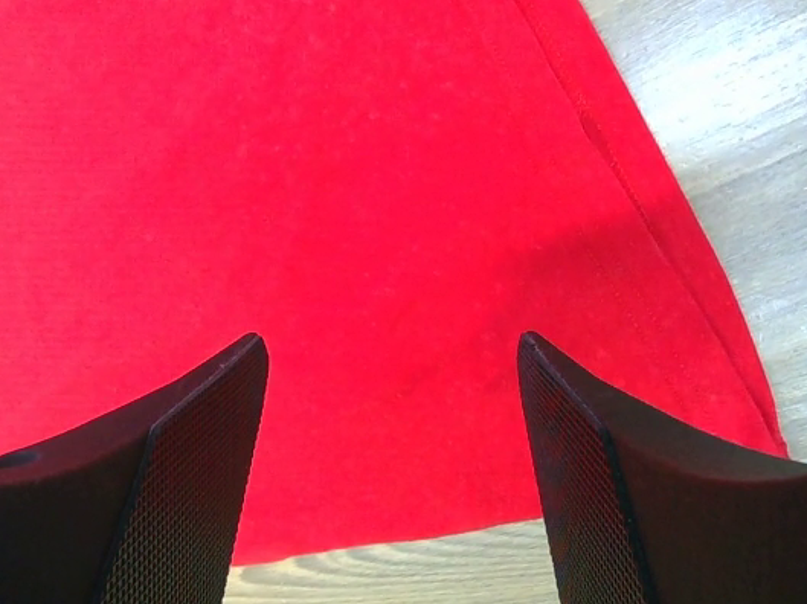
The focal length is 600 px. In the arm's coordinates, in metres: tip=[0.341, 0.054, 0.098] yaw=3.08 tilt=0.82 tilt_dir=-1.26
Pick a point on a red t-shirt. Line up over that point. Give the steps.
Red t-shirt: pixel (302, 128)
Spot straight below the gripper: (478, 294)
Gap right in the picture ~ -0.072 m
Gap up in the picture ~ 0.065 m
Picture right, in the arm's axes = (cos(yaw), sin(yaw)) = (cos(3.08), sin(3.08)) = (-0.998, 0.062)
Picture up, in the arm's axes = (-sin(yaw), cos(yaw)) = (-0.062, -0.998)
Move = gap right * picture right + gap up * picture up = -0.072 * (-0.998, 0.062) + 0.065 * (-0.062, -0.998) = (0.068, -0.069) m
Goal = tip + move = (0.341, 0.054) + (0.068, -0.069) = (0.409, -0.015) m
Distance to move = sqrt(0.068**2 + (-0.069)**2) = 0.097 m
Already lined up (within 0.02 m)? 0.097 >= 0.02, so no
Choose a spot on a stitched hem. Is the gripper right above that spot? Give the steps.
Stitched hem: pixel (638, 189)
Spot straight below the gripper: (478, 294)
Gap right in the picture ~ 0.056 m
Gap up in the picture ~ 0.039 m
Picture right, in the arm's axes = (cos(yaw), sin(yaw)) = (cos(3.08), sin(3.08)) = (-0.998, 0.062)
Picture up, in the arm's axes = (-sin(yaw), cos(yaw)) = (-0.062, -0.998)
Move = gap right * picture right + gap up * picture up = 0.056 * (-0.998, 0.062) + 0.039 * (-0.062, -0.998) = (-0.058, -0.035) m
Goal = tip + move = (0.341, 0.054) + (-0.058, -0.035) = (0.283, 0.019) m
Distance to move = sqrt((-0.058)**2 + (-0.035)**2) = 0.068 m
Lined up (within 0.02 m)? 0.068 >= 0.02, so no
